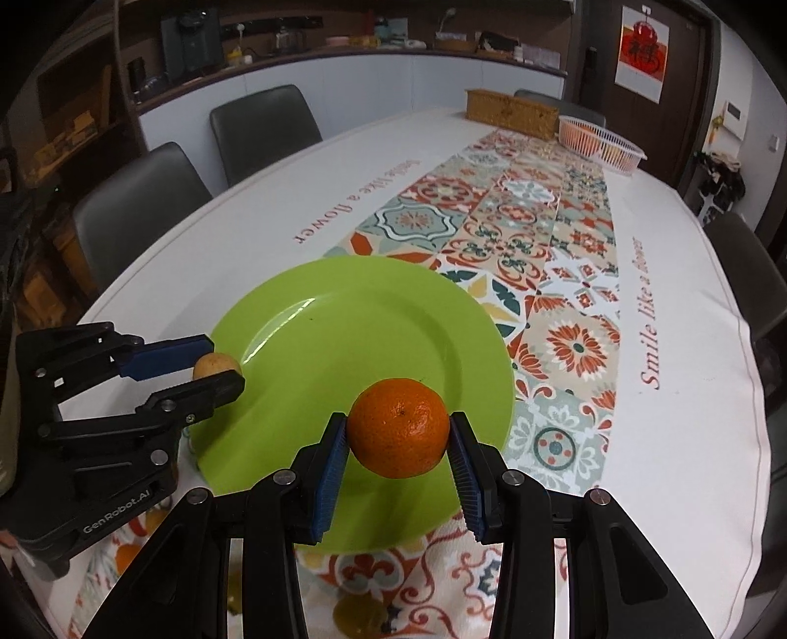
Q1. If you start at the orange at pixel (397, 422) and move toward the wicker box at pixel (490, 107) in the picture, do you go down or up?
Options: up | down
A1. up

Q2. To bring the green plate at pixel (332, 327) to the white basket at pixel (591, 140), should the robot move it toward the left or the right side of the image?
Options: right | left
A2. right

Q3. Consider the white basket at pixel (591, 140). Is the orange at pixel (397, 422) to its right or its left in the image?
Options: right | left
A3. left

